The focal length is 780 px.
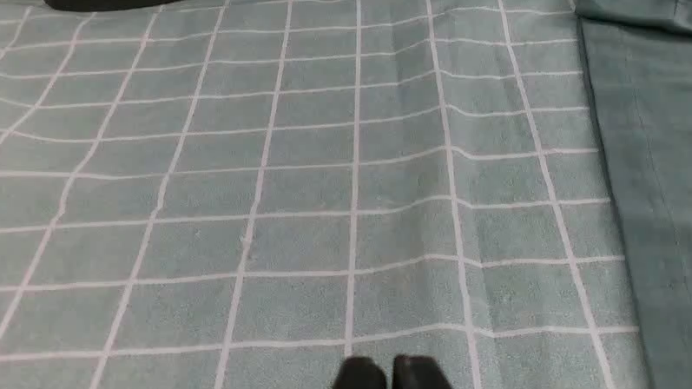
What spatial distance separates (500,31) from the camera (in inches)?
19.16

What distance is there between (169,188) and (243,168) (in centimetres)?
3.7

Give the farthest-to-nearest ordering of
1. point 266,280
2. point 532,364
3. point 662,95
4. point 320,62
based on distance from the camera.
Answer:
point 320,62
point 662,95
point 266,280
point 532,364

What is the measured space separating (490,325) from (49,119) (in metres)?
0.289

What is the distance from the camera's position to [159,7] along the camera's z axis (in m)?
0.567

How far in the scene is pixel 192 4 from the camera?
1.858 ft

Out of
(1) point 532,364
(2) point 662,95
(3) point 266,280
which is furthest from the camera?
(2) point 662,95

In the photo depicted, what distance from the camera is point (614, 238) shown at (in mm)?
326

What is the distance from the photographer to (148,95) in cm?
46.6

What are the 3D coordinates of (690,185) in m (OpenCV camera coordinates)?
(0.155, -0.004, 0.349)

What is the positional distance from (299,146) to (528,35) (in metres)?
0.171

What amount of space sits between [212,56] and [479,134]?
19.1 centimetres

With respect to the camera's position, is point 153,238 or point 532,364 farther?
point 153,238

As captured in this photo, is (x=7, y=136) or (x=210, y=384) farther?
(x=7, y=136)

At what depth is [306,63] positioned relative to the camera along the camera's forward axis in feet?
1.572

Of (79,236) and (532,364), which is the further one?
(79,236)

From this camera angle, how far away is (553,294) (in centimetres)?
30.3

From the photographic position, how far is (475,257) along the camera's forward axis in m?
0.324

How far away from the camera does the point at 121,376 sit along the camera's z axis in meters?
0.294

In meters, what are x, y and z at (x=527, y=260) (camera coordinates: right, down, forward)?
(0.075, 0.027, 0.320)

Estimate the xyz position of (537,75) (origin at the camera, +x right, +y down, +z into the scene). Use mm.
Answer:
(108, -67, 440)

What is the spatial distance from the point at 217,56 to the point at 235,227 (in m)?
0.176

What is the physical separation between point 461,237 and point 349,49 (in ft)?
0.638
